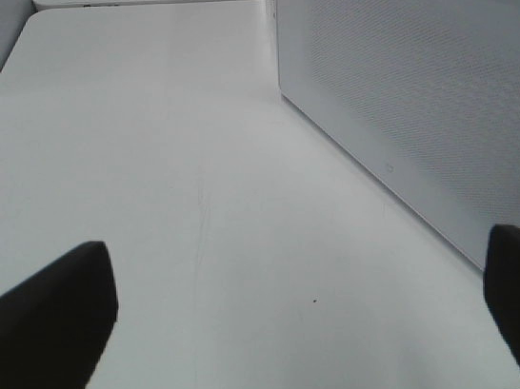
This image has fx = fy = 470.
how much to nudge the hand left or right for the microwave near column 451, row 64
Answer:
Right by 10.2 cm.
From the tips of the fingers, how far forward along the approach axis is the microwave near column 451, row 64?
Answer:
21.0 cm.
